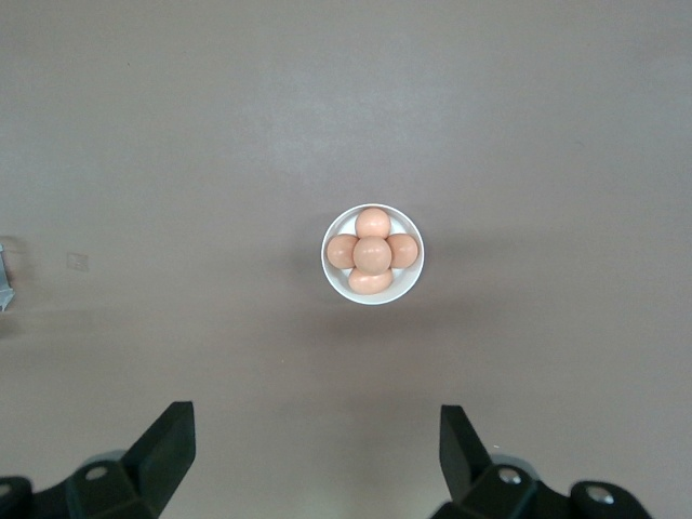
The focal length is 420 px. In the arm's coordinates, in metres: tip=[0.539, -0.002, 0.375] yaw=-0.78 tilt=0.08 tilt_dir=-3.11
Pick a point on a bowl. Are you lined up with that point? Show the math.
Bowl: pixel (334, 278)
Spot straight below the gripper: (351, 263)
Error right in the picture: about -0.021 m
Error up in the picture: about -0.020 m
Picture right, in the arm's axes = (cos(yaw), sin(yaw)) = (cos(-0.78), sin(-0.78)) = (0.711, -0.703)
Picture up, in the arm's axes = (-sin(yaw), cos(yaw)) = (0.703, 0.711)
Move = error right * picture right + error up * picture up = -0.021 * (0.711, -0.703) + (-0.020) * (0.703, 0.711) = (-0.029, 0.001) m
Target = tip + move = (0.539, -0.002) + (-0.029, 0.001) = (0.510, -0.001) m
Distance to move = sqrt((-0.029)^2 + 0.001^2) = 0.029 m
Lined up (within 0.02 m)? 0.029 >= 0.02, so no
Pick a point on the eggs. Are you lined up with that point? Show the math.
Eggs: pixel (372, 253)
Spot straight below the gripper: (351, 263)
Error right in the picture: about 0.025 m
Error up in the picture: about 0.013 m
Picture right, in the arm's axes = (cos(yaw), sin(yaw)) = (cos(-0.78), sin(-0.78)) = (0.711, -0.703)
Picture up, in the arm's axes = (-sin(yaw), cos(yaw)) = (0.703, 0.711)
Move = error right * picture right + error up * picture up = 0.025 * (0.711, -0.703) + 0.013 * (0.703, 0.711) = (0.027, -0.008) m
Target = tip + move = (0.539, -0.002) + (0.027, -0.008) = (0.566, -0.010) m
Distance to move = sqrt(0.027^2 + (-0.008)^2) = 0.028 m
Lined up (within 0.02 m)? 0.028 >= 0.02, so no
